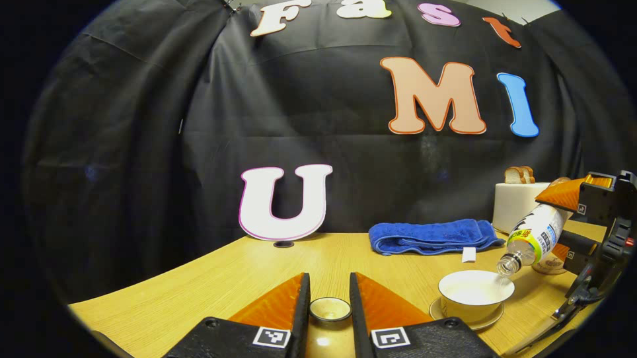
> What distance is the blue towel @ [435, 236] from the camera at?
Somewhere near 46.5 centimetres.
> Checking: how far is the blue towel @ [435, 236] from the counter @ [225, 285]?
About 49.0 centimetres.
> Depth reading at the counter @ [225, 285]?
28.9 centimetres, roughly.
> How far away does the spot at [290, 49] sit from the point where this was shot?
73.7 centimetres or so.
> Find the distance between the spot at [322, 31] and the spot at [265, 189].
~77.9 centimetres
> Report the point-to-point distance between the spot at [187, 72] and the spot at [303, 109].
roughly 51.7 centimetres
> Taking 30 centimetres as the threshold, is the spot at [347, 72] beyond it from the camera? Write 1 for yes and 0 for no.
1
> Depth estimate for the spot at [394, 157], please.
68.9 centimetres, roughly.
